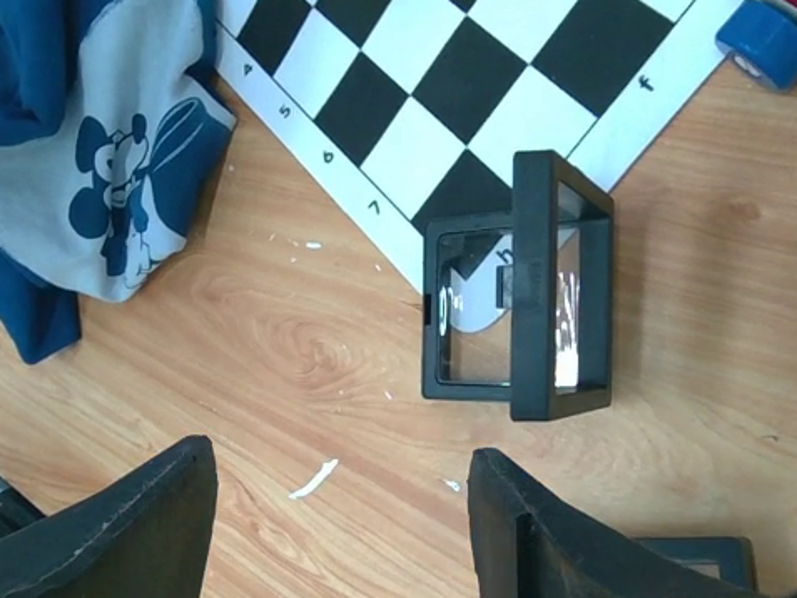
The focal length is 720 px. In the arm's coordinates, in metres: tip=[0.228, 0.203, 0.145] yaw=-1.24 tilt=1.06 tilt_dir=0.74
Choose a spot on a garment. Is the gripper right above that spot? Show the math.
Garment: at (71, 146)
Going straight down, the gripper lands at: (566, 433)
Error right in the picture ≈ -0.238 m
Error up in the picture ≈ 0.143 m
Picture right, in the arm's axes = (cos(yaw), sin(yaw)) = (cos(-1.24), sin(-1.24)) = (0.325, -0.946)
Picture up, in the arm's axes = (-sin(yaw), cos(yaw)) = (0.946, 0.325)
Move = error right × picture right + error up × picture up = -0.238 × (0.325, -0.946) + 0.143 × (0.946, 0.325) = (0.058, 0.272) m
Target = tip + move = (0.228, 0.203) + (0.058, 0.272) = (0.286, 0.475) m
Length of the move = √(0.058² + 0.272²) = 0.278 m
Lined up (within 0.02 m)? 0.278 ≥ 0.02, so no
